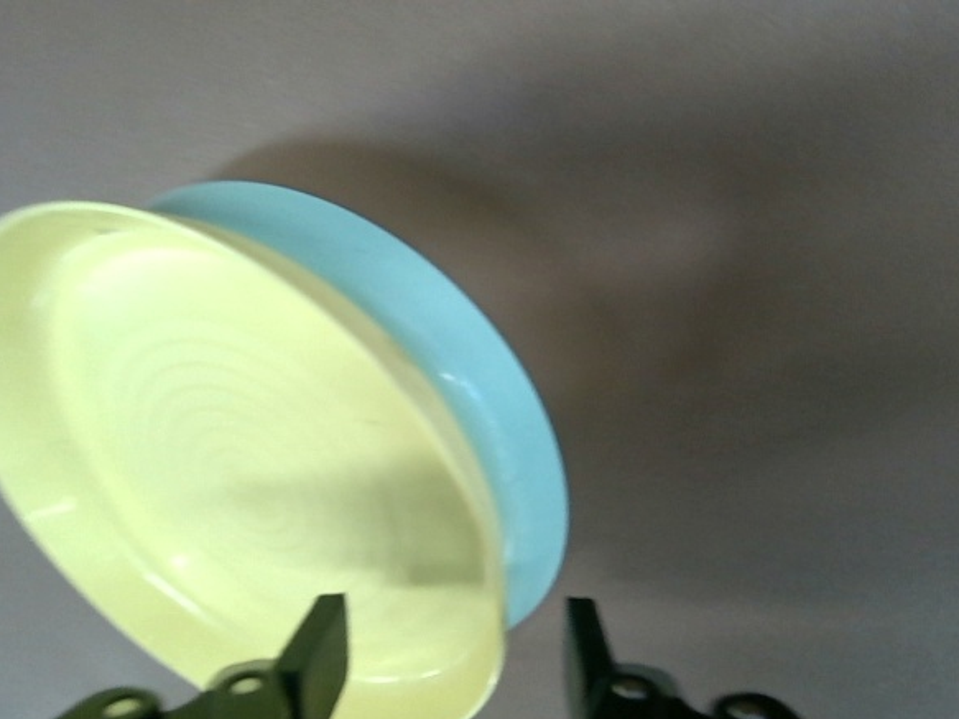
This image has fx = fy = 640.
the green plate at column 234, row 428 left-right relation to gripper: left
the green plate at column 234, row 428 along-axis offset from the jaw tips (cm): 2.5
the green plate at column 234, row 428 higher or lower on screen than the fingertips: higher
